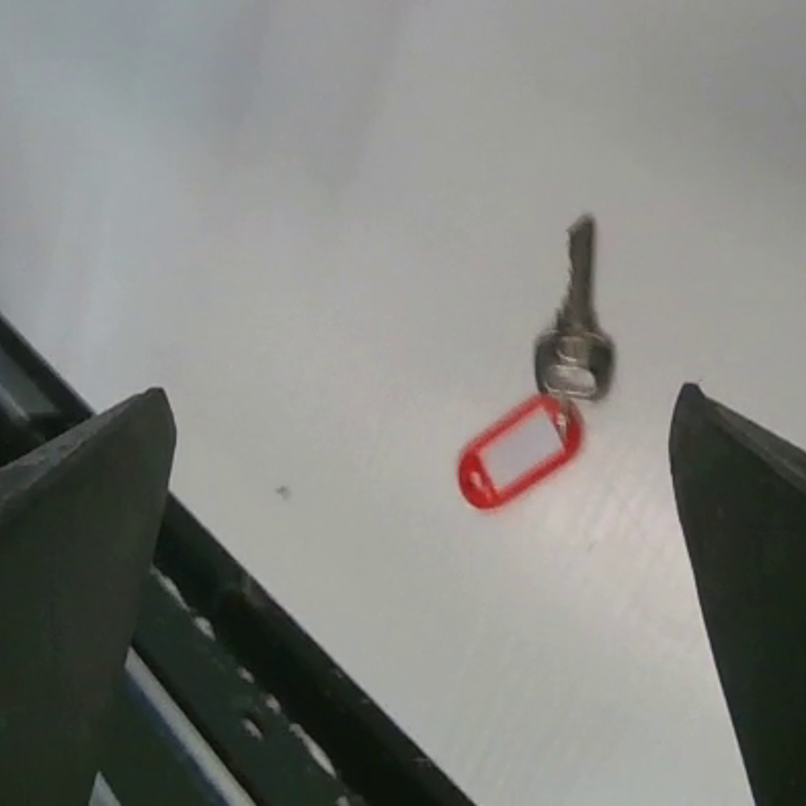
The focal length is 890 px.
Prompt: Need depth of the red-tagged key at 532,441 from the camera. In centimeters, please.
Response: Its depth is about 26.8 centimeters.

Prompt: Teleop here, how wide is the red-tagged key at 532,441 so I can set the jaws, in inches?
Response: I'd say 0.9 inches.

